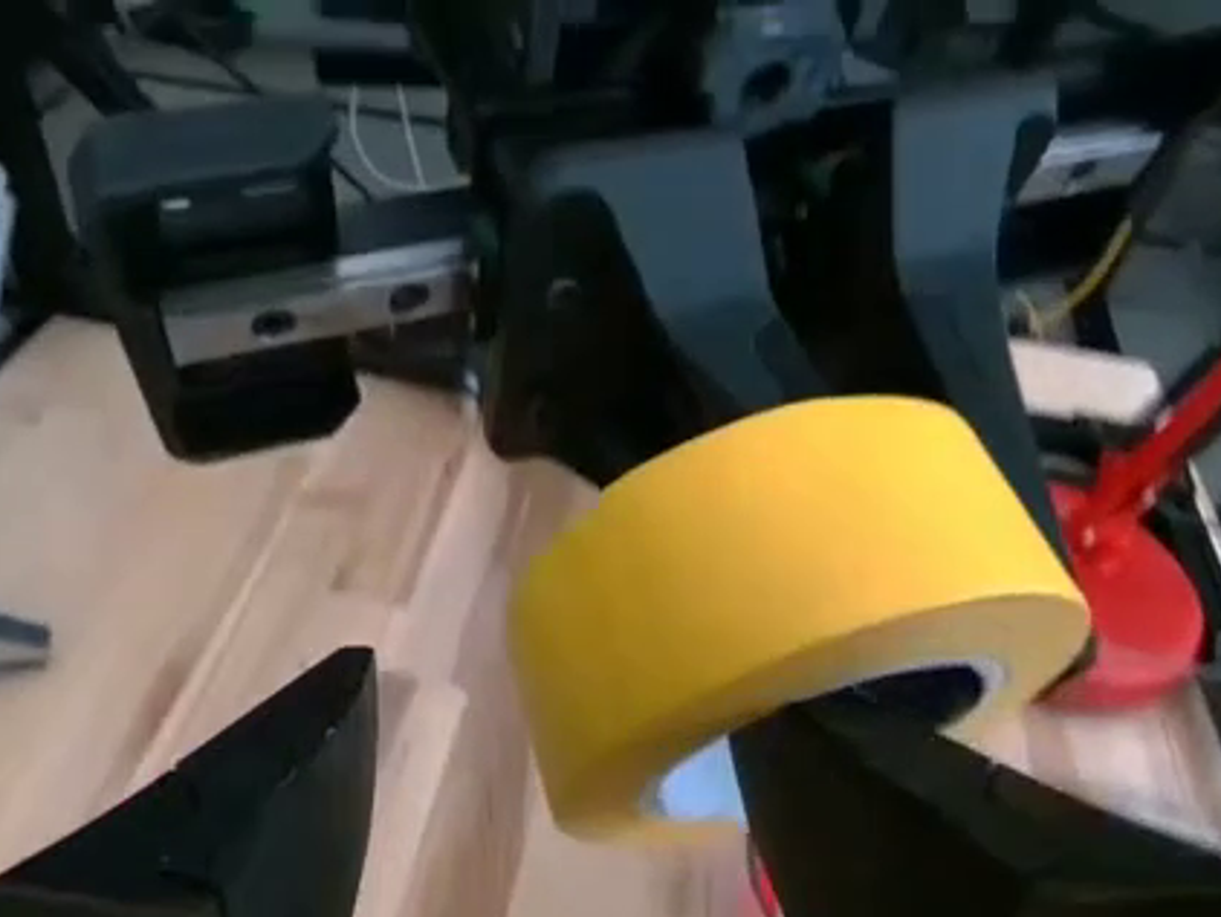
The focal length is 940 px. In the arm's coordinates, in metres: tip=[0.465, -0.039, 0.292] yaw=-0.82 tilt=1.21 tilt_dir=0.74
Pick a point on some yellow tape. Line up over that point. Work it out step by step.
Yellow tape: at (817, 553)
Spot straight below the gripper: (565, 679)
Gap right in the picture ≈ 0.020 m
Gap up in the picture ≈ -0.006 m (measured parallel to the ground, though from here the point appears above the landing spot)
Picture right, in the arm's axes = (cos(yaw), sin(yaw)) = (cos(-0.82), sin(-0.82)) = (0.682, -0.731)
Picture up, in the arm's axes = (-sin(yaw), cos(yaw)) = (0.731, 0.682)
Move = gap right × picture right + gap up × picture up = 0.020 × (0.682, -0.731) + (-0.006) × (0.731, 0.682) = (0.009, -0.019) m
Goal = tip + move = (0.465, -0.039) + (0.009, -0.019) = (0.474, -0.058) m
Distance to move = √(0.009² + (-0.019)²) = 0.021 m
Lined up before moving (within 0.02 m)? 0.021 ≥ 0.02, so no
